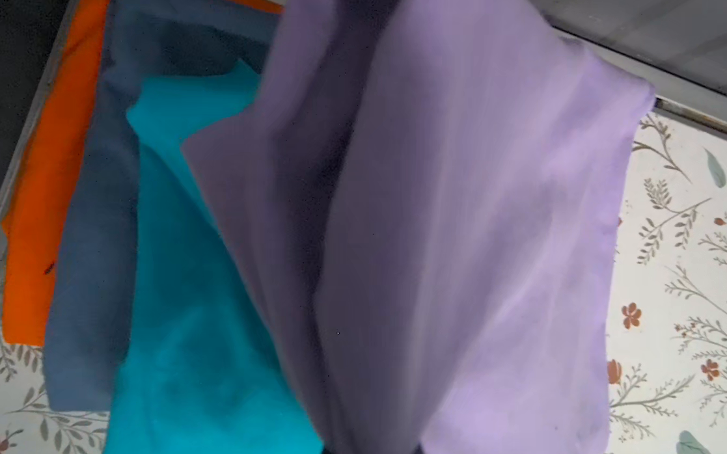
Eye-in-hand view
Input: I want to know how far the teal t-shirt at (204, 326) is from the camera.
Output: 195mm
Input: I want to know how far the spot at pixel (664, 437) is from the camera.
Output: 326mm
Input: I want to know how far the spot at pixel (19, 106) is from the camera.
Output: 288mm
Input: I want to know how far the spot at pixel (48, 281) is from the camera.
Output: 234mm
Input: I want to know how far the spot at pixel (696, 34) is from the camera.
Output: 300mm
